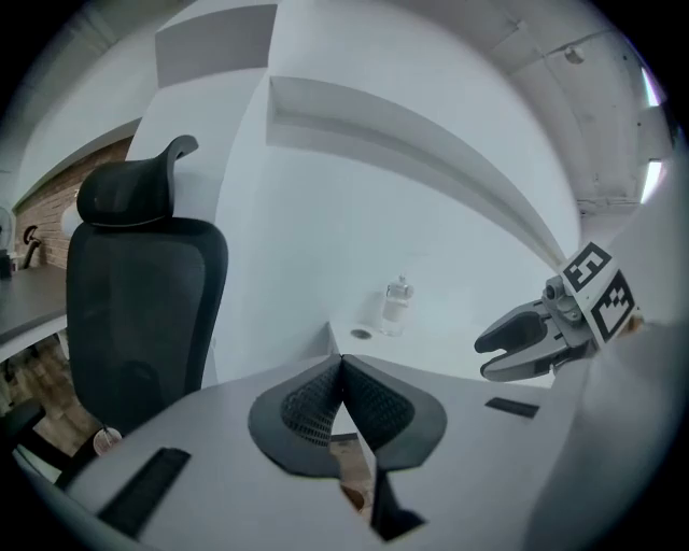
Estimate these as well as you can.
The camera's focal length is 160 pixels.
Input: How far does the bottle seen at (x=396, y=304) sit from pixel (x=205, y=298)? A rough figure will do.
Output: 47 cm.
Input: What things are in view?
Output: In view are a black office chair with a headrest, a clear container on a white surface, dark gripper fingers, and another gripper with black-and-white square markers.
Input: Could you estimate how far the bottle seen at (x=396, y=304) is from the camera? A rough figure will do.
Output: 49 cm.
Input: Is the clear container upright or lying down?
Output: The clear container is standing upright.
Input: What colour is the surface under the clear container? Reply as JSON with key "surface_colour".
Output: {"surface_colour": "white"}
